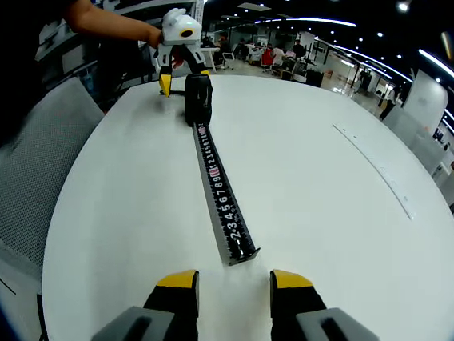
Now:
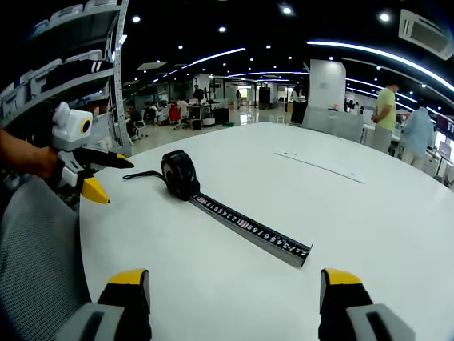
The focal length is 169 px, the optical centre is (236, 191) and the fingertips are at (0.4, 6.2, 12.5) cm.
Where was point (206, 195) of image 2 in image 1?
[209, 128]
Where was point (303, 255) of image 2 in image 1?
[241, 254]
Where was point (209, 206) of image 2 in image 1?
[202, 138]
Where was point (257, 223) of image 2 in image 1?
[226, 179]
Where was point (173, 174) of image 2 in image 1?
[190, 95]
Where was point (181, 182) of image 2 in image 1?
[195, 105]
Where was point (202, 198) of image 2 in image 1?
[204, 128]
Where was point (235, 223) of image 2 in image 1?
[206, 167]
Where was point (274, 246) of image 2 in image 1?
[218, 218]
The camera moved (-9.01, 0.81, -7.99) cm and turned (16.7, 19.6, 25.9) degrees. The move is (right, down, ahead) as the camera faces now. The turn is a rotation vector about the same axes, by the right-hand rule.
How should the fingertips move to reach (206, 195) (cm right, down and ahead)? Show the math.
Same point in image 1: (209, 128)
Lens distortion: small
With the camera's turn undone = (209, 128) rotated by (-16.7, -19.6, -25.9) degrees = (131, 207)
Disparity in x = 131 - 206 = -75 px
Pixels from centre = 131 - 236 = -105 px
Depth = (focal length · move right - pixels from centre · move ahead) / disparity = (169 · (-9.01) - (-105) · (-7.99)) / (-75) = (-1522.69 - 838.95) / (-75) = -2361.64 / (-75) = 31.5 cm
Right of the camera = (x - centre x) · depth / focal length = (206 - 236) · 31.5 / 169 = -5.6 cm
Down from the camera = (y - centre y) · depth / focal length = (195 - 191) · 31.5 / 169 = 0.7 cm
Offset = (right, down, depth) - fingertips = (-5.6, 0.7, 31.5) - (0.4, 6.2, 12.5) = (-6.0, -5.5, 19.0) cm
Would closing now pinch that exact spot? no
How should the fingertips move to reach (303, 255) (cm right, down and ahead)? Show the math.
Same point in image 1: (241, 254)
Lens distortion: too large to triangulate
Estimated depth ≈ 18.4 cm
Right of the camera ≈ 8.2 cm
Down from the camera ≈ 7.8 cm
Offset = (right, down, depth) - fingertips = (8.2, 7.8, 18.4) - (0.4, 6.2, 12.5) = (7.8, 1.6, 5.9) cm
Would closing now pinch that exact spot? no
